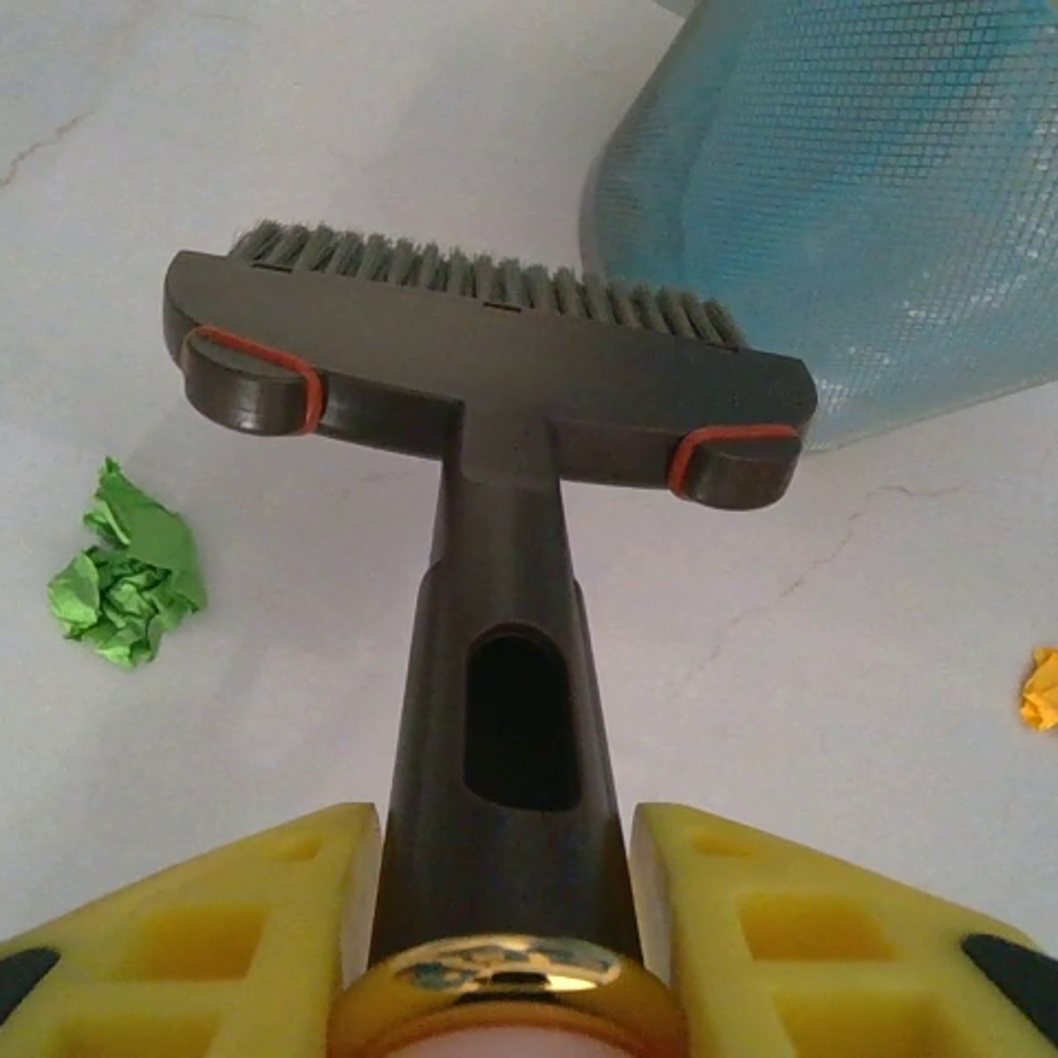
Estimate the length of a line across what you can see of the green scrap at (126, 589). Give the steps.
Actual size ≈ 5.7 cm
Edge pixels: (97, 649), (167, 509)
Size in pixels = √((167 - 97)² + (649 - 509)²) = 157 px
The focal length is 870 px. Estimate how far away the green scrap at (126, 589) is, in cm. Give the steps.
Distance = focal length × actual size / size in pixels = 870 × 5.7 / 157 = 31.6 cm
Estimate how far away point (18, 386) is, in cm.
32.9
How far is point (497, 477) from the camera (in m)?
0.136
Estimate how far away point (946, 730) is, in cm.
45.8
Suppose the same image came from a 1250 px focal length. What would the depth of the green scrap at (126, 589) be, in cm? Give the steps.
Distance = focal length × actual size / size in pixels = 1250 × 5.7 / 157 = 45.4 cm
